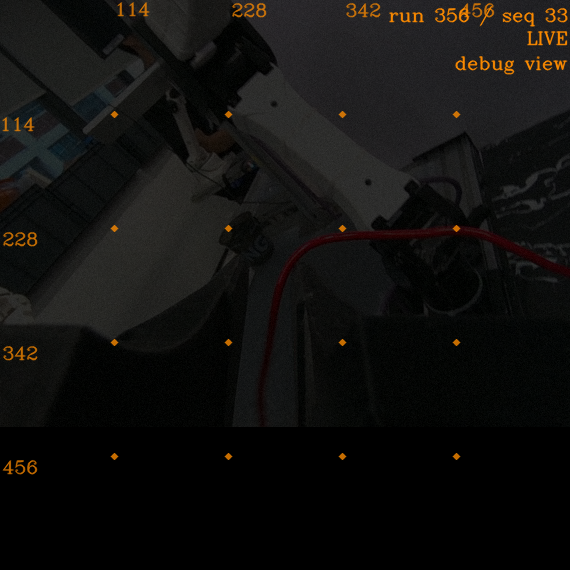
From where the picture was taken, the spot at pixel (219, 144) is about 137 cm away.
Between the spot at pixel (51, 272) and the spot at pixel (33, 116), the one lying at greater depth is the spot at pixel (33, 116).
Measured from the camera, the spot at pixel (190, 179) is 274 cm away.
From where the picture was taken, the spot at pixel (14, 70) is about 242 cm away.
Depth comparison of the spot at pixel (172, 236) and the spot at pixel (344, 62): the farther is the spot at pixel (172, 236).
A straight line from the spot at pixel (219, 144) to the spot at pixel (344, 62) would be 85 cm long.
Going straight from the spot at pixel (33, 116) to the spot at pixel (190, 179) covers 105 cm.
